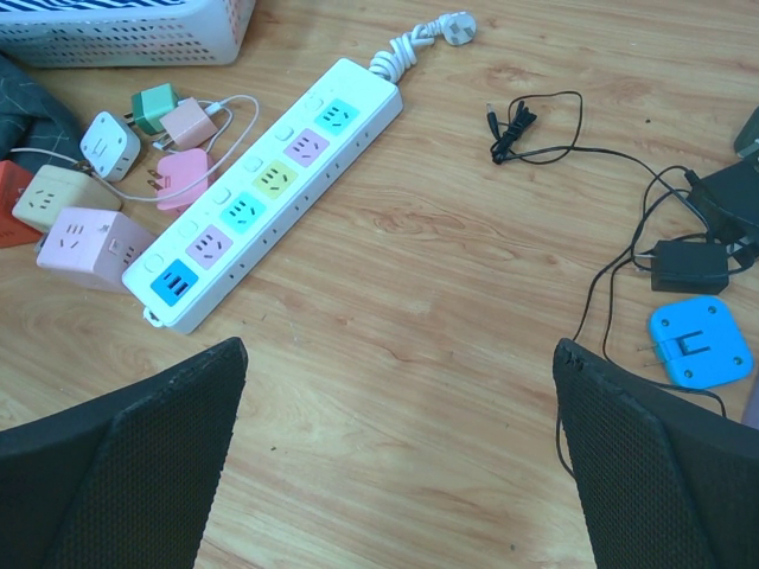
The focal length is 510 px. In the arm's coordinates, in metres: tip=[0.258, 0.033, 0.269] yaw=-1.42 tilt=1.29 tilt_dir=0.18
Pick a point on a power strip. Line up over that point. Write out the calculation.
Power strip: pixel (215, 242)
Where the gripper would land: (452, 448)
Error right in the image ≈ -0.201 m
Error up in the image ≈ 0.172 m
Image right, in the arm's axes = (cos(yaw), sin(yaw)) = (cos(-1.42), sin(-1.42)) = (0.150, -0.989)
Image up, in the arm's axes = (-sin(yaw), cos(yaw)) = (0.989, 0.150)
Move = error right * image right + error up * image up = -0.201 * (0.150, -0.989) + 0.172 * (0.989, 0.150) = (0.140, 0.225) m
New position = tip + move = (0.258, 0.033) + (0.140, 0.225) = (0.398, 0.258) m
Length of the move = sqrt(0.140^2 + 0.225^2) = 0.265 m
Lined up before the move (within 0.02 m)? 0.265 >= 0.02, so no
